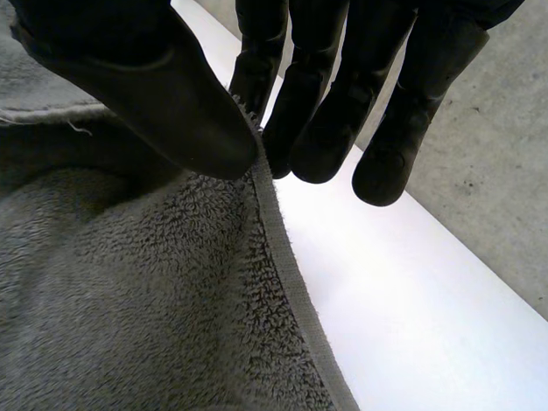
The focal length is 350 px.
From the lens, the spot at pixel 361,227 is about 48.0 cm away.
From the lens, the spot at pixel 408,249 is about 49.4 cm away.
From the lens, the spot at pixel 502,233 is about 53.5 cm away.
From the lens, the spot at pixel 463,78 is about 52.7 cm away.
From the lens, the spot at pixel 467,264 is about 53.2 cm away.
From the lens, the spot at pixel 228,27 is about 78.2 cm away.
